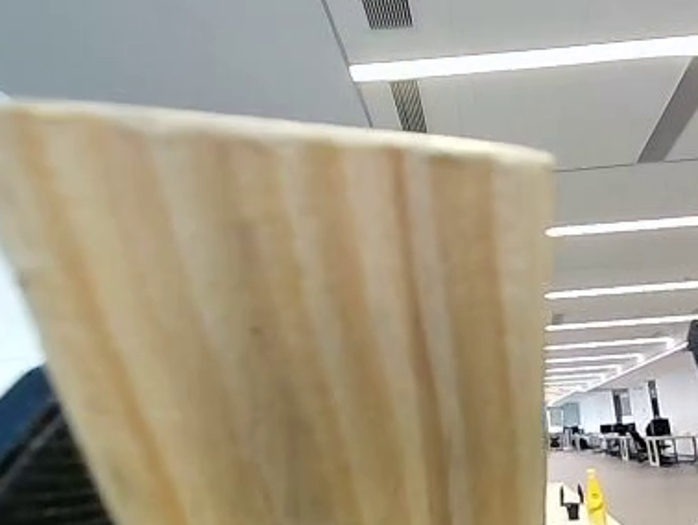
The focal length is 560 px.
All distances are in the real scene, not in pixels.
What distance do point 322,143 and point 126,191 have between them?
0.019m

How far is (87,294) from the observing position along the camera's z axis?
0.058 metres

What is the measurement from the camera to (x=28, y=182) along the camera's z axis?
5.6cm

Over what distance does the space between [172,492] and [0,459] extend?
0.016 metres

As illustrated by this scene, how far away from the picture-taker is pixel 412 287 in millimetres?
67

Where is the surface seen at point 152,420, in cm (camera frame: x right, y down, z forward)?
(-2.0, 1.6, 6.0)

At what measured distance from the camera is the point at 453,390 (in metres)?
0.069

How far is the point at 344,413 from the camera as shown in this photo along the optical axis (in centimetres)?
6.8

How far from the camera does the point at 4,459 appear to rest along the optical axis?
6.0 cm

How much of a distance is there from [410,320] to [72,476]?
4.1cm

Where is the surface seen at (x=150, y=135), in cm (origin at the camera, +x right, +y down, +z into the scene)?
(-1.8, -1.1, 5.7)

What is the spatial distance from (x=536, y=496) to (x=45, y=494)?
0.058 m

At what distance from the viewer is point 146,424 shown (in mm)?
60

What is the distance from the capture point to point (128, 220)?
0.057 metres

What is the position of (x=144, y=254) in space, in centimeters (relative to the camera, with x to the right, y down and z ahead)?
(-1.9, -0.1, 5.8)

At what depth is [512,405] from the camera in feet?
0.228
